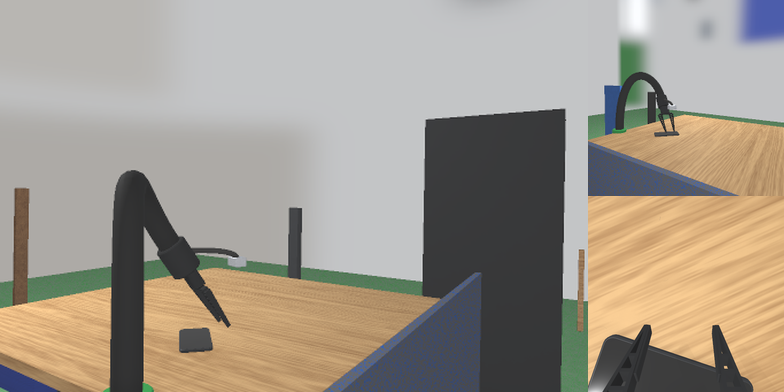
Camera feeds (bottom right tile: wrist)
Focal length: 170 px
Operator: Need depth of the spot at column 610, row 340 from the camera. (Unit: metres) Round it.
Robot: The distance from the camera to the spot at column 610, row 340 is 0.17 m.
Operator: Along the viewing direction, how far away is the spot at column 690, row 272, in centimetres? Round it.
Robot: The camera is separated from the spot at column 690, row 272 by 18 cm.
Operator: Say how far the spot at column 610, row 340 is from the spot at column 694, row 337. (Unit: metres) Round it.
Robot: The direct distance between the spot at column 610, row 340 and the spot at column 694, row 337 works out to 0.08 m.
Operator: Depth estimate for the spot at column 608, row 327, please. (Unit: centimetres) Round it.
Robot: The spot at column 608, row 327 is at a depth of 18 cm.
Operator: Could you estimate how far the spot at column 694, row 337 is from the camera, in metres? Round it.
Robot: Seen from the camera, the spot at column 694, row 337 lies at a depth of 0.18 m.
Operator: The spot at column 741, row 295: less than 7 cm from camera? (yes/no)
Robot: no
